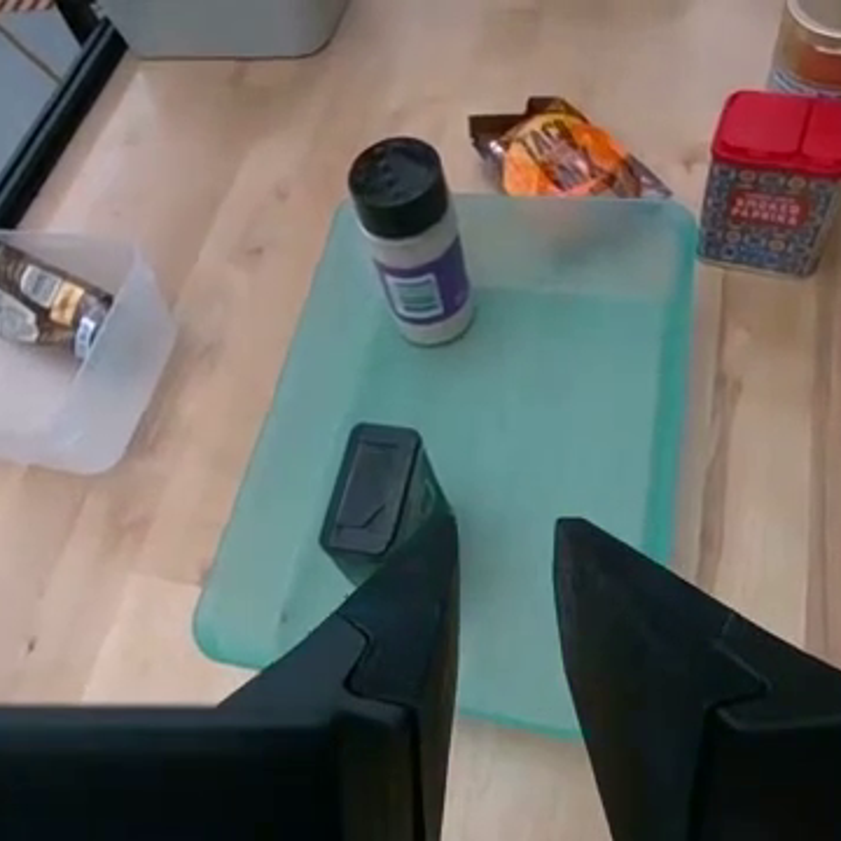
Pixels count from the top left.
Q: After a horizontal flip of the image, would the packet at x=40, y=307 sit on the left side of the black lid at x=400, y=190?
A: no
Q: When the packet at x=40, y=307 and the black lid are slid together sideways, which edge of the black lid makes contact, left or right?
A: left
